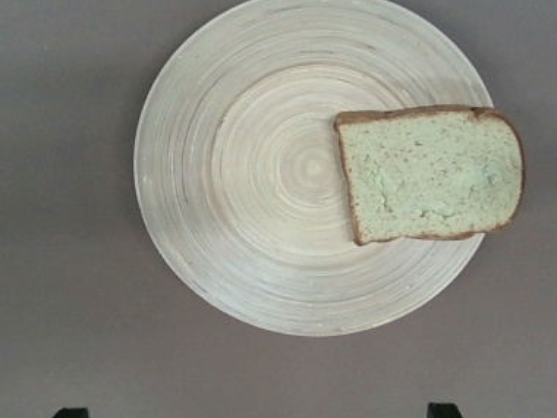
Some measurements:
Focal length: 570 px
Quick one: the surface at (90, 264) nearer the lens than the surface at (370, 125)? Return a boolean. -> False
How far off is the surface at (361, 393) from whoever took this picture in centimeters? -> 59.9
What depth would a depth sensor at the camera report for the surface at (147, 245) in centimeters? -> 54.2
What's the range from the camera to the surface at (556, 307) in centimeters? -> 55.2
i need the depth for the surface at (383, 18)
Give it in centimeters. -> 42.7
Based on this photo, what's the distance between the surface at (361, 393) and the surface at (556, 307) in centimeters? -> 21.6
